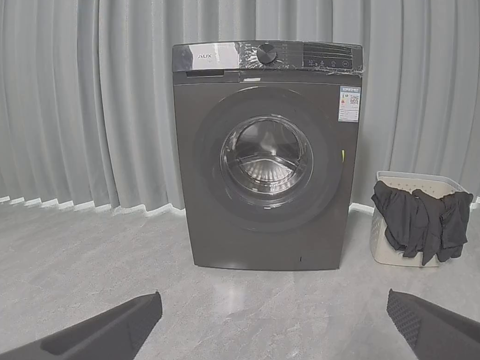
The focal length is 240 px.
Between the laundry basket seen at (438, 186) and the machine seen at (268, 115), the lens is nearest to the machine.
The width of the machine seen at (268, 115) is 59.1 cm.
